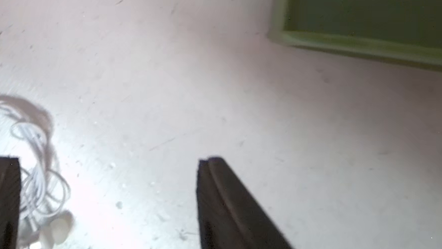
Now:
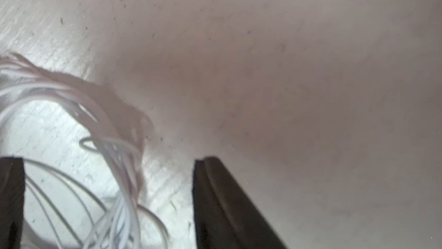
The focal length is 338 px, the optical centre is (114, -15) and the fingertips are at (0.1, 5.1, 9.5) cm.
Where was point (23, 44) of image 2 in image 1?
out of view
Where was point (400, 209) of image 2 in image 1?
[181, 139]
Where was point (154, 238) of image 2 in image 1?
[57, 187]
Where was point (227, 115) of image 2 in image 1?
[90, 103]
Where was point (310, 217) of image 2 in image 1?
[140, 155]
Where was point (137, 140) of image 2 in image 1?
[46, 128]
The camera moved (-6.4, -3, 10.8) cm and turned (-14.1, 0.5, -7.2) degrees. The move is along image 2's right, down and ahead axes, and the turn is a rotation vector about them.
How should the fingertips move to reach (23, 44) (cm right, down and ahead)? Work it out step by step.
In image 1: out of view, so can't triangulate
Depth by eye ≈ 13.8 cm
Right of the camera ≈ -3.7 cm
Down from the camera ≈ 2.2 cm
Offset = (right, down, depth) − fingertips = (-3.7, 2.2, 13.8) − (0.1, 5.1, 9.5) = (-3.8, -2.9, 4.3) cm
Is that point where the fingertips would close? no
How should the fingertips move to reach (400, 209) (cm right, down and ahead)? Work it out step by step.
In image 1: (181, 139)
Lens distortion: small
Without the rotation = (181, 139) rotated by (14.1, -0.5, 7.2) degrees = (160, 53)
Parallax in x = 160 − 400 = -240 px
Pixels from centre = 160 − 114 = 46 px
Depth = (focal length × move right − pixels from centre × move ahead) ÷ parallax = (338 × (-6.4) − 46 × 10.8) ÷ (-240) = (-2163.2 − 496.8) ÷ (-240) = -2660 ÷ (-240) = 11.1 cm
Right of the camera ≈ 9.5 cm
Down from the camera ≈ 6.9 cm
Offset = (right, down, depth) − fingertips = (9.5, 6.9, 11.1) − (0.1, 5.1, 9.5) = (9.4, 1.8, 1.6) cm
Is that point where the fingertips would close? no
